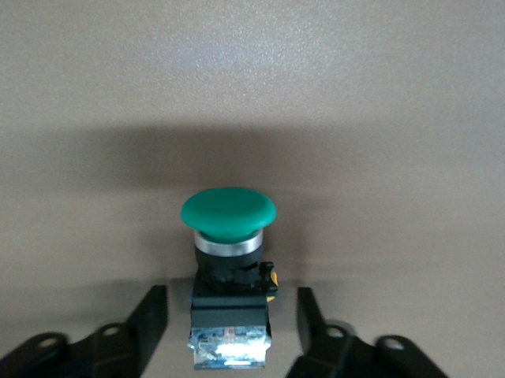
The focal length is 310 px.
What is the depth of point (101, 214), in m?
0.14
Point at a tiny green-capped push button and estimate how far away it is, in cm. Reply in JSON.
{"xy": [226, 214], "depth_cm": 12.2}
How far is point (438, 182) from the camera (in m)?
0.15
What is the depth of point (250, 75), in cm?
13.0
